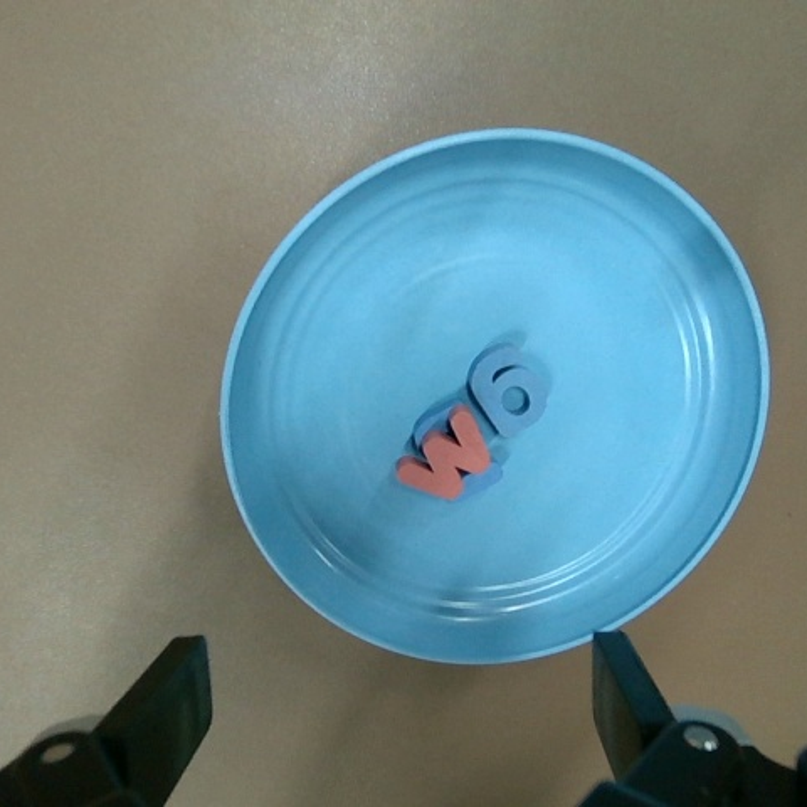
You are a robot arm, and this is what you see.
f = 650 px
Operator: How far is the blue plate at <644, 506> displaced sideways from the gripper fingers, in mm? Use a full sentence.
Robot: The sideways correction needed to align the end effector with the blue plate at <644, 506> is 94 millimeters to the right.
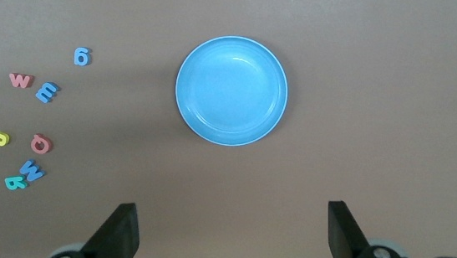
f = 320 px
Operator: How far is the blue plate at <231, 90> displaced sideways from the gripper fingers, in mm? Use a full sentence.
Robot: The sideways correction needed to align the end effector with the blue plate at <231, 90> is 27 millimeters to the left.
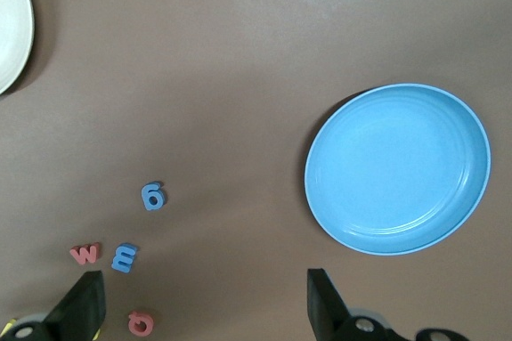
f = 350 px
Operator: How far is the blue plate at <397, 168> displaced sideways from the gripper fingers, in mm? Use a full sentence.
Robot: The sideways correction needed to align the end effector with the blue plate at <397, 168> is 205 millimeters to the right.
